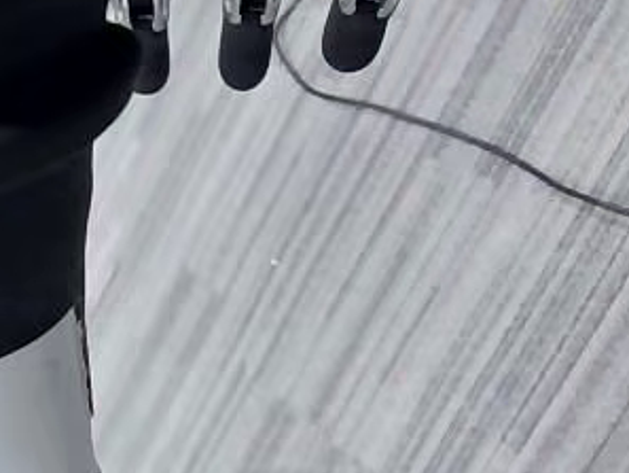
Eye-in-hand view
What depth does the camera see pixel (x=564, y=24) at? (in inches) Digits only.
30.4
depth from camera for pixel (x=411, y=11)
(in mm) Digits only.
892
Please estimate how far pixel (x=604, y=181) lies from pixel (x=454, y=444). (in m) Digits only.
0.296
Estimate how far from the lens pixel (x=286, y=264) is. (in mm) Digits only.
880
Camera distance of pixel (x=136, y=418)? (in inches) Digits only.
37.0
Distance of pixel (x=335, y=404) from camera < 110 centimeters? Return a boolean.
True
